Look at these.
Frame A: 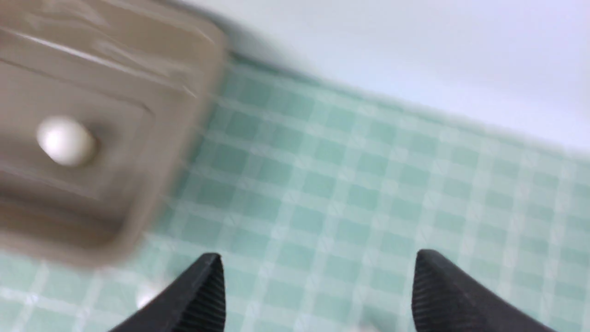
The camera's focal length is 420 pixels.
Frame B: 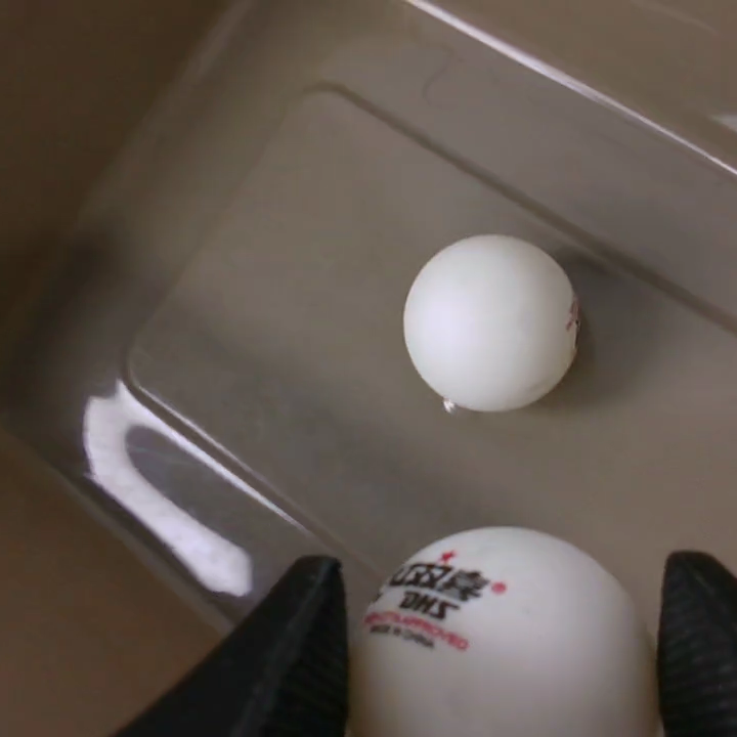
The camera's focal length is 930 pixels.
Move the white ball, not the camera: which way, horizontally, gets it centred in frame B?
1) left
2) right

1

